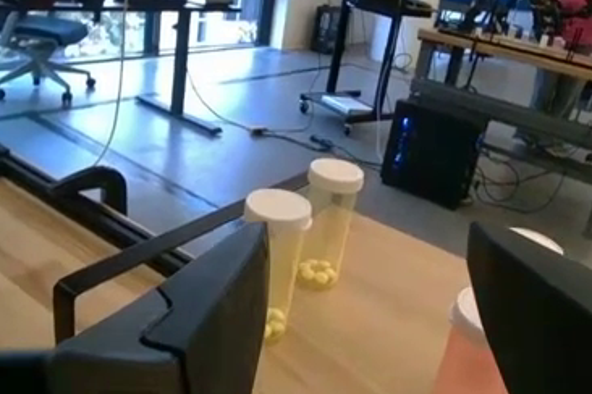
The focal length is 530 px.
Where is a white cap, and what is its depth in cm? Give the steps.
Position in the image: (337, 175)
Edges: (309, 169), (362, 182)
Apparent size = √((362 − 309)² + (182 − 169)²) = 55 px
True size ≈ 2.6 cm
Depth = focal length × true size ÷ apparent size = 530 × 2.6 ÷ 55 = 25.1 cm
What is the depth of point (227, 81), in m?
4.15
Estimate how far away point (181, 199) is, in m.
2.37
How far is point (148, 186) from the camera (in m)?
2.43
